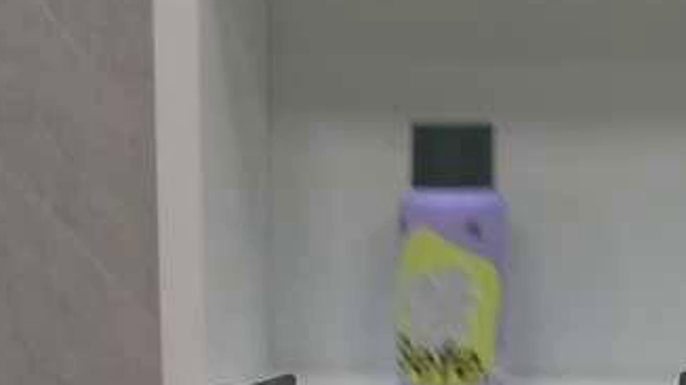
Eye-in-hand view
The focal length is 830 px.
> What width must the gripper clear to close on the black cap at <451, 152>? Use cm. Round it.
3 centimetres
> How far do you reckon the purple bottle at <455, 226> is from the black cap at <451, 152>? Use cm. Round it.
3 centimetres
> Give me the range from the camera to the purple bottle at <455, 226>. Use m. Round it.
0.32 metres
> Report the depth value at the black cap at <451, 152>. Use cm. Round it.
33 centimetres
